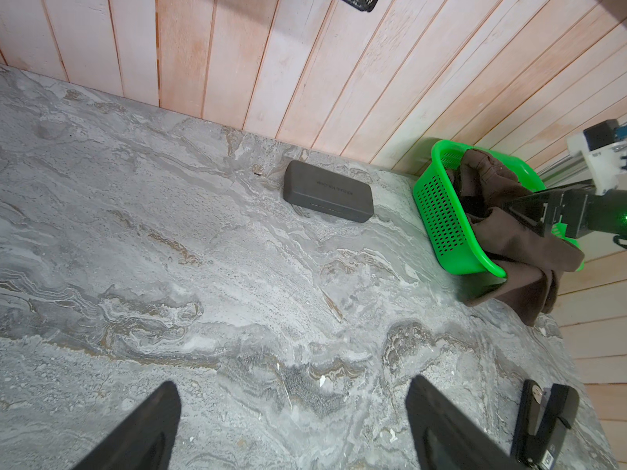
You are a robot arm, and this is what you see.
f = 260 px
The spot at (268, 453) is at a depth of 27.7 centimetres.
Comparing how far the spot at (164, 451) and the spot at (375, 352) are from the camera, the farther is the spot at (375, 352).
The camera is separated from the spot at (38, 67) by 33.8 centimetres.
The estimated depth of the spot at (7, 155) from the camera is 27.6 centimetres.
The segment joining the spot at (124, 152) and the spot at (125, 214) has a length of 9.0 centimetres.
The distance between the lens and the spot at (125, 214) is 30.9 centimetres.
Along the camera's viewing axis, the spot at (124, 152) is 34.0 centimetres out.
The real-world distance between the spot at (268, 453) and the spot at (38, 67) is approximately 54.9 centimetres.
